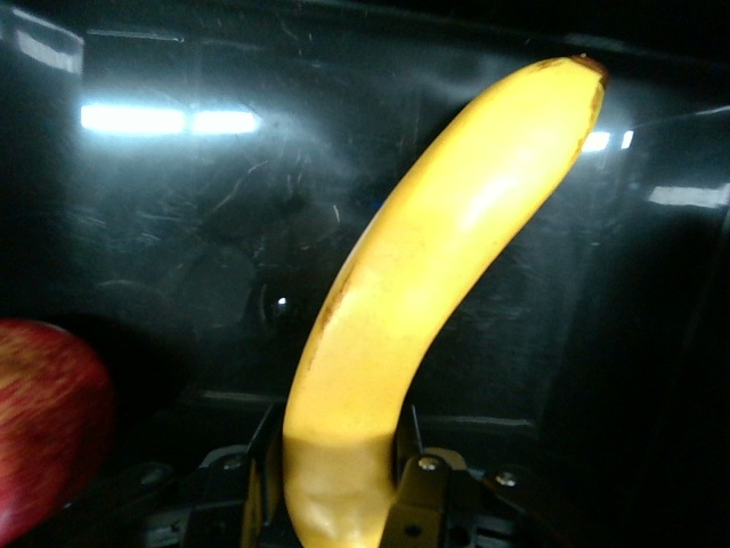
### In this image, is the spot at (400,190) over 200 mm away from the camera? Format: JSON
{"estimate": false}

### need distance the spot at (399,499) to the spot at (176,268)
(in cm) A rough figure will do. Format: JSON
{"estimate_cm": 12}

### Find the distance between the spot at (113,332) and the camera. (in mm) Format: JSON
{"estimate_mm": 175}

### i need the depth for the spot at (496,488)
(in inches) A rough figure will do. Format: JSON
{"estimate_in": 4}

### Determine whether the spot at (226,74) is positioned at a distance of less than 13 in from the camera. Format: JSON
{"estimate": true}

